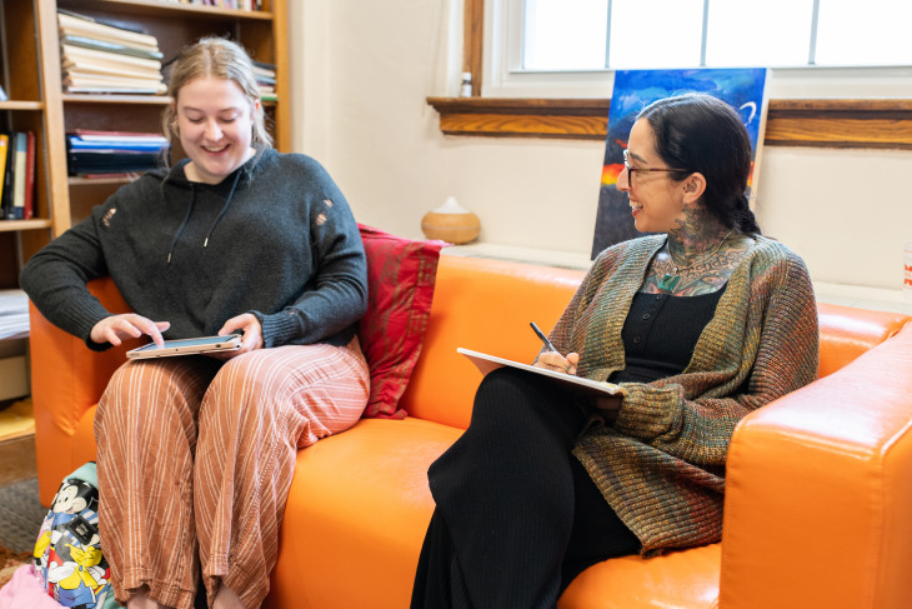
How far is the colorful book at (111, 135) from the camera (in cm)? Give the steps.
Endpoints: (67, 134), (167, 139)
Physical size ≈ 31.8 cm
Apparent size = √((167 − 67)² + (139 − 134)²) = 100 px
Focal length ≈ 870 px
Distance from the camera = focal length × physical size ÷ apparent size = 870 × 31.8 ÷ 100 = 276.7 cm
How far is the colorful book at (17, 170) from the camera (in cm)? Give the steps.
Endpoints: (17, 132), (14, 219)
Physical size ≈ 25.8 cm
Apparent size = √((17 − 14)² + (219 − 132)²) = 87 px
Distance from the camera = focal length × physical size ÷ apparent size = 870 × 25.8 ÷ 87 = 258.0 cm
